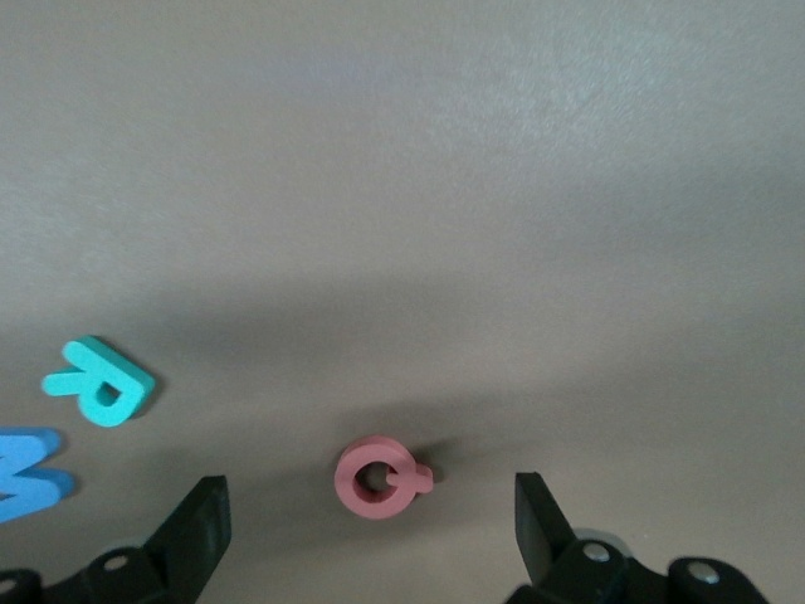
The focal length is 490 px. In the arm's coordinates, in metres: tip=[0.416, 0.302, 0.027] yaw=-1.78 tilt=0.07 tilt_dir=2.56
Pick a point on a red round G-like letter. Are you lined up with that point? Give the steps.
Red round G-like letter: pixel (381, 476)
Spot straight below the gripper: (378, 444)
Offset right in the picture ≈ 0.001 m
Offset up in the picture ≈ -0.017 m
Picture right, in the arm's axes = (cos(yaw), sin(yaw)) = (cos(-1.78), sin(-1.78)) = (-0.208, -0.978)
Picture up, in the arm's axes = (-sin(yaw), cos(yaw)) = (0.978, -0.208)
Move = offset right · picture right + offset up · picture up = 0.001 · (-0.208, -0.978) + (-0.017) · (0.978, -0.208) = (-0.017, 0.003) m
New position = tip + move = (0.416, 0.302) + (-0.017, 0.003) = (0.399, 0.305) m
Length of the move = √((-0.017)² + 0.003²) = 0.017 m
Lined up (within 0.02 m)? 0.017 < 0.02, so yes
